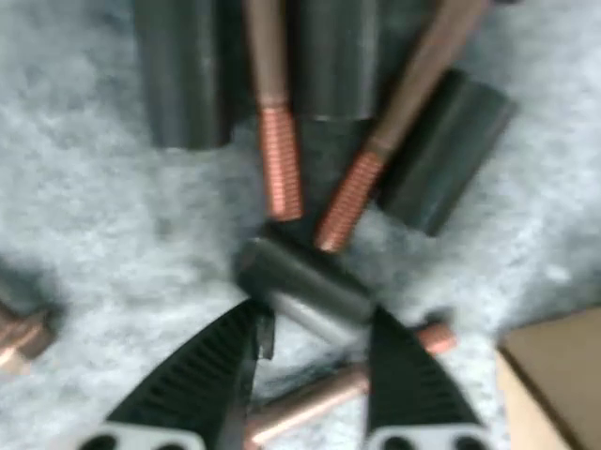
(1) What is the distance between the copper bolt at (x=310, y=398) and pixel (x=268, y=312), measured point to point? Reply in plain English.
Solution: The estimated distance from pixel (x=268, y=312) to the copper bolt at (x=310, y=398) is 3.9 centimeters.
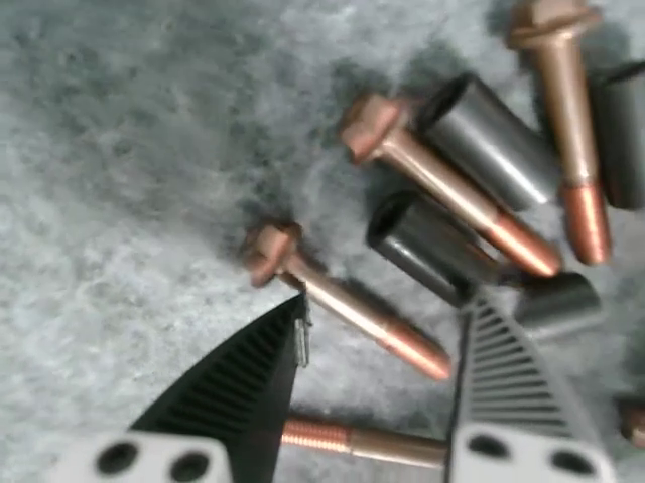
(2) What is the distance between the short bolt at (x=348, y=307) and the grey sleeve at (x=489, y=141), measured point to point? Reply in plain English.
Solution: The estimated distance from the grey sleeve at (x=489, y=141) to the short bolt at (x=348, y=307) is 5.4 centimeters.
